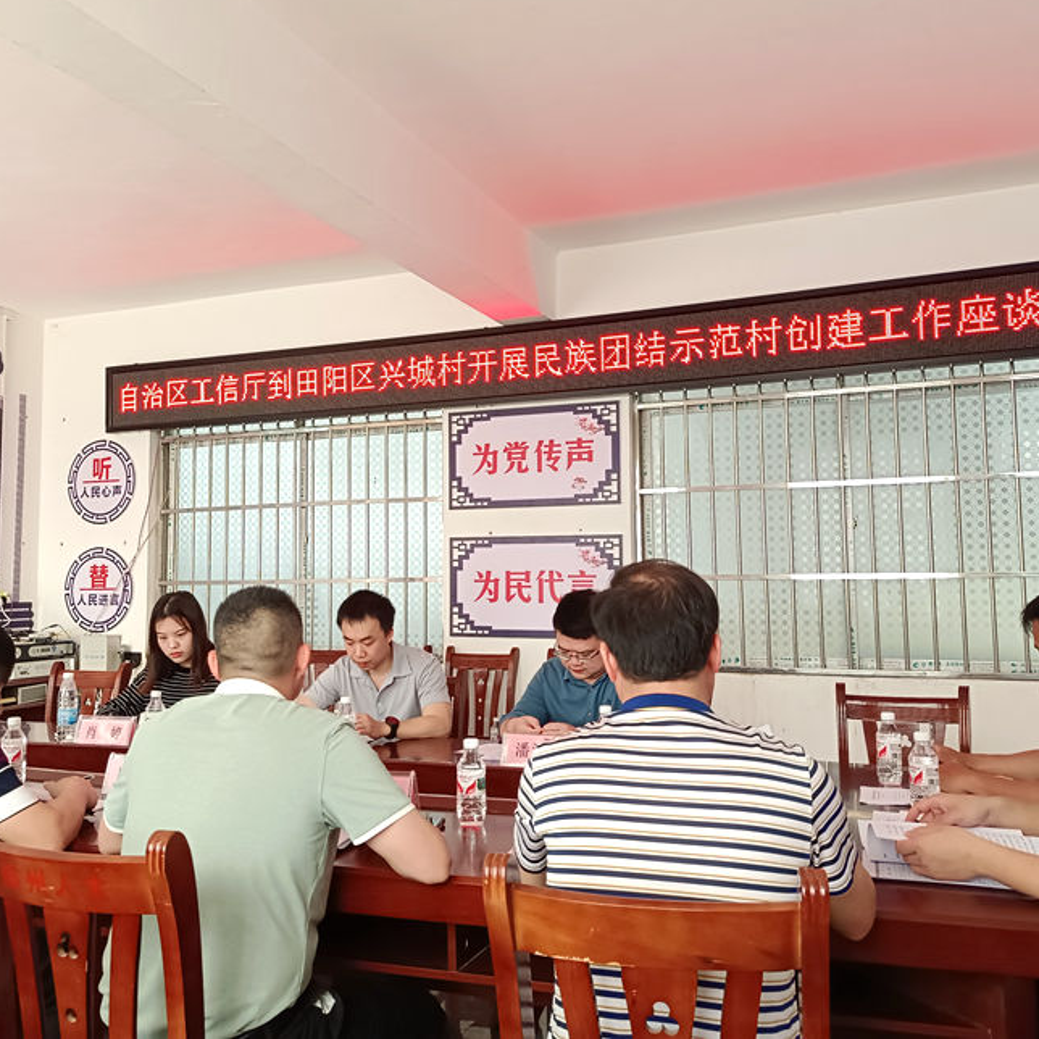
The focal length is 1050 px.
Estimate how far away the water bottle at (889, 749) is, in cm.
267.4
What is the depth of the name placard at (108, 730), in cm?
349.3
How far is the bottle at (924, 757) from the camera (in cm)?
235.2
